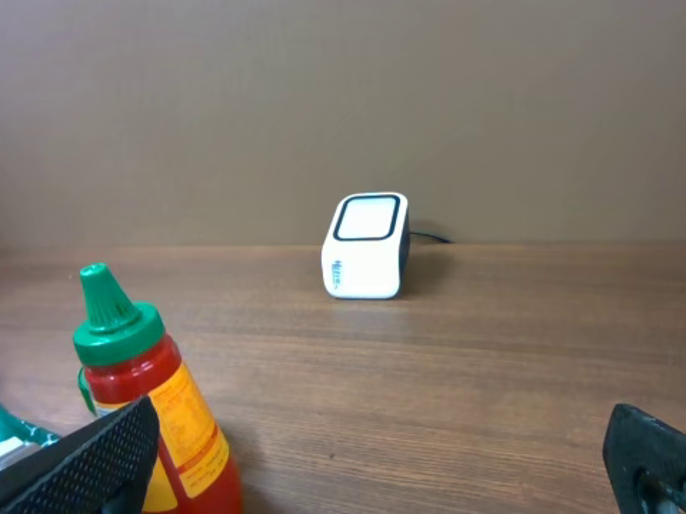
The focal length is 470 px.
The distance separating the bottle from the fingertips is 17.0cm.
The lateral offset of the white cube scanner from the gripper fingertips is 1.8cm left.
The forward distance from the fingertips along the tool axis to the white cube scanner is 40.5cm.
